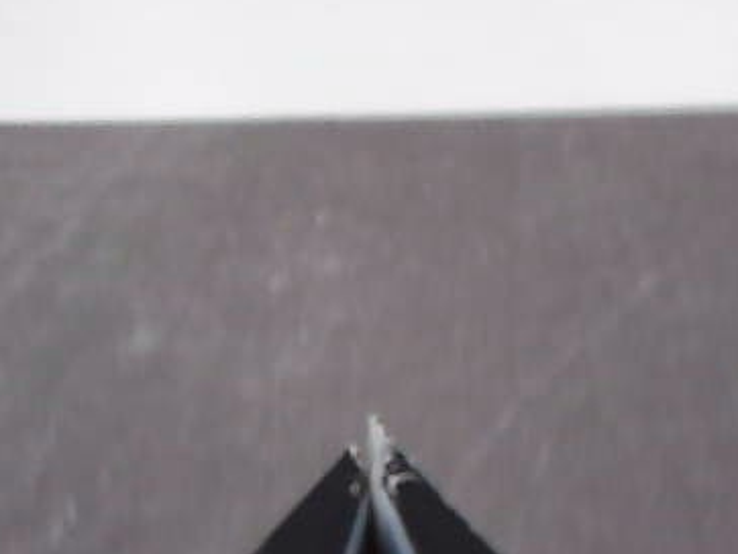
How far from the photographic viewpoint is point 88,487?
1.269 ft

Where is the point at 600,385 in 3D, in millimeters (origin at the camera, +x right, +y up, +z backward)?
(109, -51, -431)

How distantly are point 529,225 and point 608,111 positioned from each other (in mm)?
225

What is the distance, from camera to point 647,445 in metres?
0.39

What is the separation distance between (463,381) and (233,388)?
111 millimetres

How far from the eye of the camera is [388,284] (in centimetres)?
52.1

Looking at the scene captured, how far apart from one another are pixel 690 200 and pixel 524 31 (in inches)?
8.42

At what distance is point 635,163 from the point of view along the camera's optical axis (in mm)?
656

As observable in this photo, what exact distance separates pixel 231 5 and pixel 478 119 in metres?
0.22

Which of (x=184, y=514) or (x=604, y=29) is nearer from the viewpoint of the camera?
(x=184, y=514)

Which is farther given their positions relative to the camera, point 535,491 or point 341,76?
point 341,76

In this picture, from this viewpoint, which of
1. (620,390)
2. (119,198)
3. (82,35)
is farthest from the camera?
(82,35)

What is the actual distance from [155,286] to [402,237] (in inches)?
6.00

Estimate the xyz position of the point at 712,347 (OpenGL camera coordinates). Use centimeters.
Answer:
(16.9, -3.5, -45.3)

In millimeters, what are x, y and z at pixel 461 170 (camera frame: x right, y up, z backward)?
(66, 77, -658)

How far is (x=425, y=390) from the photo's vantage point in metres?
0.43

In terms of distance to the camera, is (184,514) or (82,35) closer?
(184,514)

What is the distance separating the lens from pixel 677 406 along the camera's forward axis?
1.360 ft

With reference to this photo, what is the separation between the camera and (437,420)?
41.4cm

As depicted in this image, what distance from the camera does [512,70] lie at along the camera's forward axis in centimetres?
74.5

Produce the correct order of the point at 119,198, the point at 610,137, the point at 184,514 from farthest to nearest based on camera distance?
the point at 610,137 > the point at 119,198 > the point at 184,514

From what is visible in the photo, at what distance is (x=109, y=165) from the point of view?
694mm

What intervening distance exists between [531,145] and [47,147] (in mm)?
377
